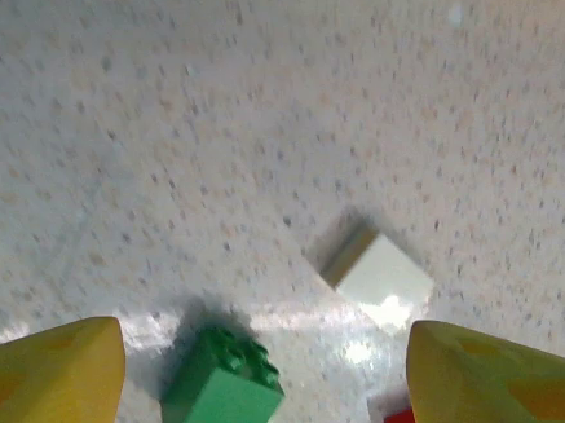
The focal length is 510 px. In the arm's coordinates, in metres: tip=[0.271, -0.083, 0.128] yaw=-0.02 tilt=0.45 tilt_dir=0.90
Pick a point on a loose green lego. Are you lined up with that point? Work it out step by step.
Loose green lego: at (221, 405)
Going straight down, the gripper lands at: (185, 213)
Error right in the image ≈ 0.008 m
Error up in the image ≈ -0.067 m
Image right, in the arm's axes = (cos(yaw), sin(yaw)) = (cos(-0.02), sin(-0.02)) = (1.000, -0.020)
Image up, in the arm's axes = (-sin(yaw), cos(yaw)) = (0.020, 1.000)
Move = error right * image right + error up * image up = 0.008 * (1.000, -0.020) + (-0.067) * (0.020, 1.000) = (0.007, -0.067) m
Goal = tip + move = (0.271, -0.083) + (0.007, -0.067) = (0.278, -0.150) m
Distance to move = sqrt(0.007^2 + (-0.067)^2) = 0.067 m
Lined up (within 0.02 m)? 0.067 >= 0.02, so no
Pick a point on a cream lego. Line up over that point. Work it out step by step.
Cream lego: at (376, 274)
Going straight down, the gripper lands at: (185, 213)
Error right in the image ≈ 0.078 m
Error up in the image ≈ -0.027 m
Image right, in the arm's axes = (cos(yaw), sin(yaw)) = (cos(-0.02), sin(-0.02)) = (1.000, -0.020)
Image up, in the arm's axes = (-sin(yaw), cos(yaw)) = (0.020, 1.000)
Move = error right * image right + error up * image up = 0.078 * (1.000, -0.020) + (-0.027) * (0.020, 1.000) = (0.077, -0.029) m
Goal = tip + move = (0.271, -0.083) + (0.077, -0.029) = (0.348, -0.112) m
Distance to move = sqrt(0.077^2 + (-0.029)^2) = 0.082 m
Lined up before moving (within 0.02 m)? 0.082 >= 0.02, so no
